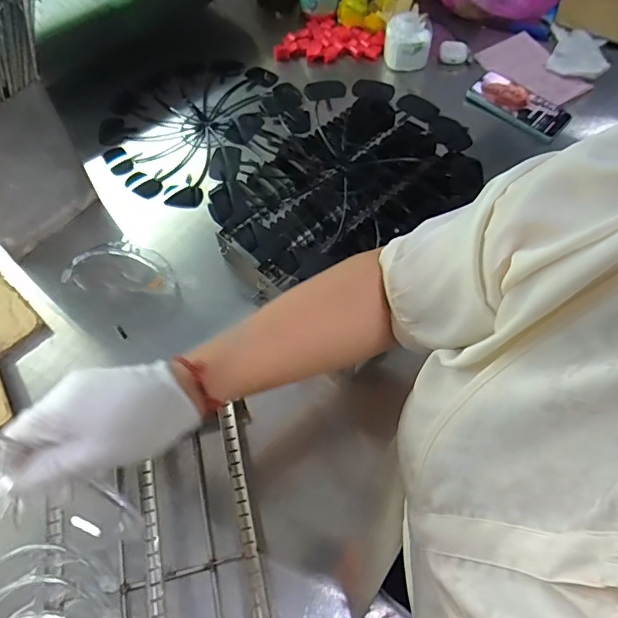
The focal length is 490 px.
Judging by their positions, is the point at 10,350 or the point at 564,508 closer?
the point at 564,508

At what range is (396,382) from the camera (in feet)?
2.139

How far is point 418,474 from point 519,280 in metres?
0.161

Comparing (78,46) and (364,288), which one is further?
(78,46)

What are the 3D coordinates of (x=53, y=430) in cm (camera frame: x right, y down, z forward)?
(-16.3, 7.8, 31.0)

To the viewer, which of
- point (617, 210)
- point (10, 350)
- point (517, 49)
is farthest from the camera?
point (517, 49)

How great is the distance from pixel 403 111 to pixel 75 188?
1.507 ft

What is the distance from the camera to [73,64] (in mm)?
761

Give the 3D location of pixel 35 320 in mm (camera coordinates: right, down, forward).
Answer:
(-345, 15, 611)

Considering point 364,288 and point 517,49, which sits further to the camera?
point 517,49

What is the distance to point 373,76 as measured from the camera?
91.2 cm

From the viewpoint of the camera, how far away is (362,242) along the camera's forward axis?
0.559m

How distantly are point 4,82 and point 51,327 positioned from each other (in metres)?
0.289

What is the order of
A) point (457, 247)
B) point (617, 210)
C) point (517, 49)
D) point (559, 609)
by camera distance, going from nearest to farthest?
point (617, 210)
point (559, 609)
point (457, 247)
point (517, 49)

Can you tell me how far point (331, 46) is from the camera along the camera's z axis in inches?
34.67

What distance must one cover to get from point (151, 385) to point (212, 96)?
65.1 centimetres

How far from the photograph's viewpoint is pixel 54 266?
0.688m

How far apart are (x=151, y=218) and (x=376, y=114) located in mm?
365

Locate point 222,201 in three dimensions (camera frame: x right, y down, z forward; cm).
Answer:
(-11.8, -14.6, 66.0)

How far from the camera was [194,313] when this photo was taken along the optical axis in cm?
68.0

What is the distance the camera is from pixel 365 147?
0.642 metres

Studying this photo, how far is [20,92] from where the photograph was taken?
0.537 meters

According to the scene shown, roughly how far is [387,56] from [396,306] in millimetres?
644
